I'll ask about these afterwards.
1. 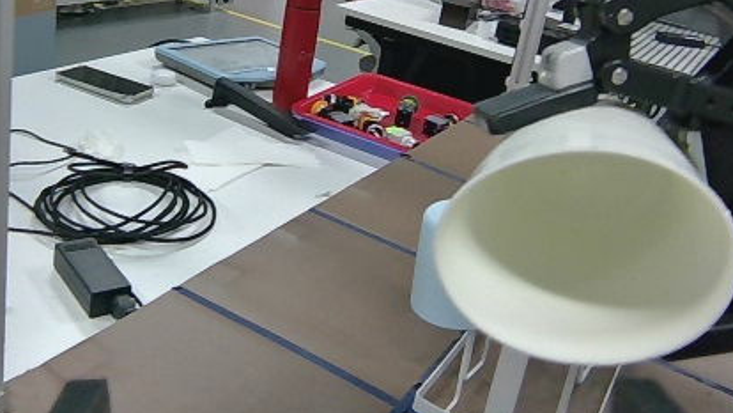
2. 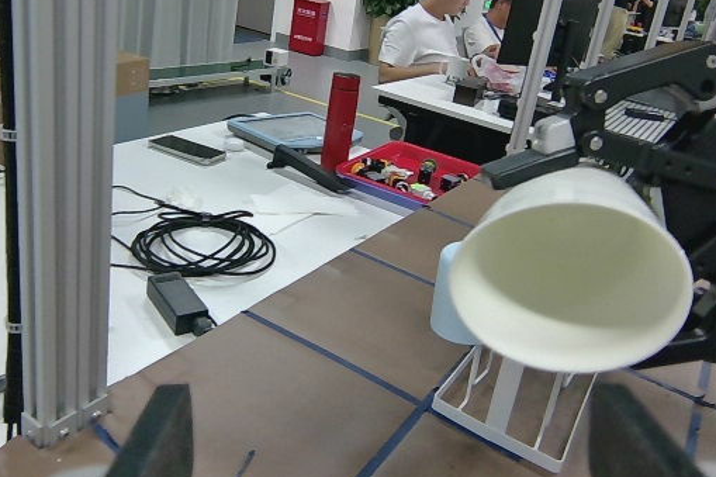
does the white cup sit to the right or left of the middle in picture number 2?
right
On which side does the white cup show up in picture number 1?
right
